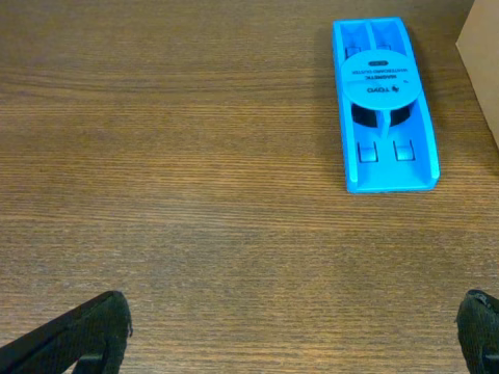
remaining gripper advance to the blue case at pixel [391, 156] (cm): 12.3
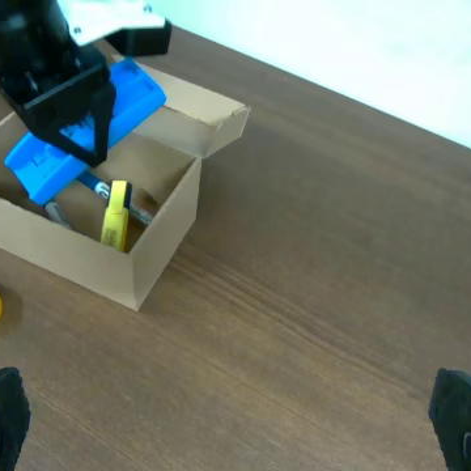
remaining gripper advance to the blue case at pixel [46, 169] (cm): 28.0
